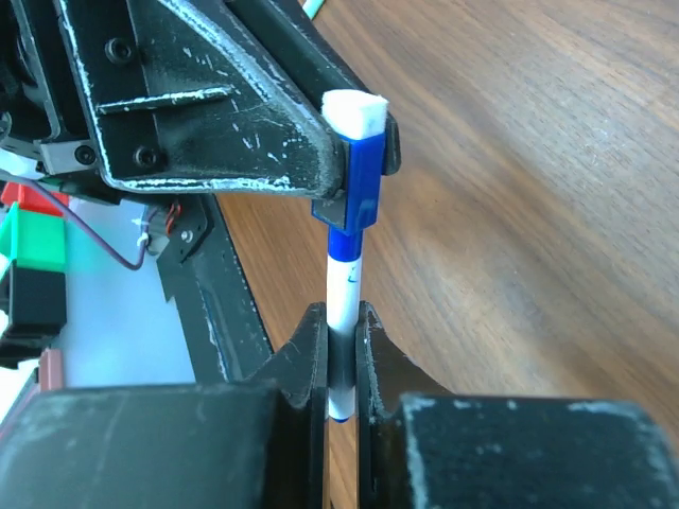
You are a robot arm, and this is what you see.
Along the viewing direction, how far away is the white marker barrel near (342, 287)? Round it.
4 inches.

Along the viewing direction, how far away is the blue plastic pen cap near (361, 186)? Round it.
4 inches.

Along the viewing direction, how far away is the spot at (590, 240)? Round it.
8 inches.

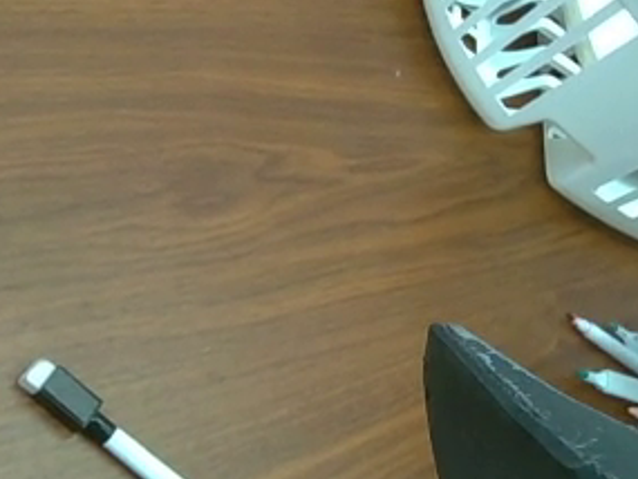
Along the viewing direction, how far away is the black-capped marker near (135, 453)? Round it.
13 inches.

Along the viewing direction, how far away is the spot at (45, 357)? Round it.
13 inches.

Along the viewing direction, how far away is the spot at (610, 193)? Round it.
21 inches.

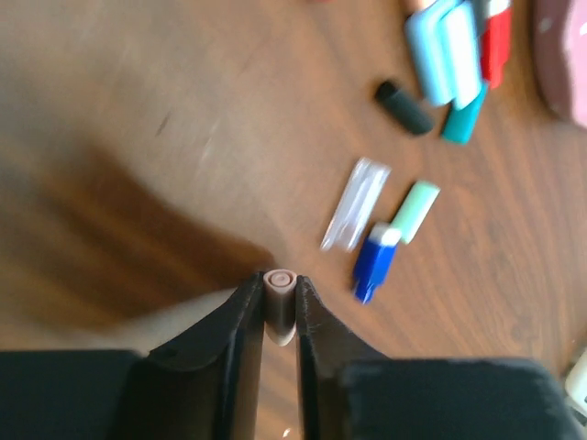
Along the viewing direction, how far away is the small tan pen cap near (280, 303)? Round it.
5 inches.

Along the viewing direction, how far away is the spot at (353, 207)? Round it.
6 inches.

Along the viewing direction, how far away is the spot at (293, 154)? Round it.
6 inches.

